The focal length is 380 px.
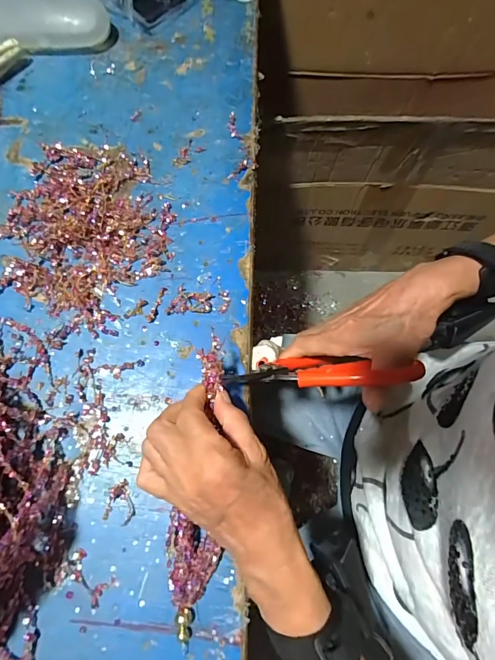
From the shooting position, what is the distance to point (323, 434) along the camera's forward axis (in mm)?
522

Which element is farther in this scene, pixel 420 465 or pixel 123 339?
pixel 123 339

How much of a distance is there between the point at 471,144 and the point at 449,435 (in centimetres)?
62.1

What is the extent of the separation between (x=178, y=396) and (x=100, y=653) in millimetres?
205

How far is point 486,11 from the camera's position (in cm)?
76.5

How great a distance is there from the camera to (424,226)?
0.925m

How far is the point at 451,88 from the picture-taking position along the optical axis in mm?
923

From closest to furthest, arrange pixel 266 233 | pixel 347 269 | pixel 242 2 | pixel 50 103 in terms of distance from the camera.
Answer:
1. pixel 50 103
2. pixel 242 2
3. pixel 266 233
4. pixel 347 269

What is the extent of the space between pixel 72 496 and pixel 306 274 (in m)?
0.945

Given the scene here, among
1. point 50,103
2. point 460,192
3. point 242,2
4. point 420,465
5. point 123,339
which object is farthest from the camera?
point 460,192

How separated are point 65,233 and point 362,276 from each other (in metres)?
0.954

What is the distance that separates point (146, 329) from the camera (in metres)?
0.372

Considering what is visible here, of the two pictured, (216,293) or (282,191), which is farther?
(282,191)

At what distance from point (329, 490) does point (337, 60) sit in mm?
1023

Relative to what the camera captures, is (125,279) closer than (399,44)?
Yes

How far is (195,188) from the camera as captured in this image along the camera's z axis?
1.367 feet

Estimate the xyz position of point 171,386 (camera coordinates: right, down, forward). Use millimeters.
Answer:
(-74, 52, 358)

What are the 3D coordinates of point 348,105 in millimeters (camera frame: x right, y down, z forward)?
(259, -592, 995)

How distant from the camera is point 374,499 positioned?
1.221 ft

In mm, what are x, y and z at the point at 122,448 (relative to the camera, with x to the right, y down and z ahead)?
(-114, 106, 340)

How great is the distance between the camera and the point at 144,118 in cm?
44.3

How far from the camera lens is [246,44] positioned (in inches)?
19.20

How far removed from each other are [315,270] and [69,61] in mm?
826
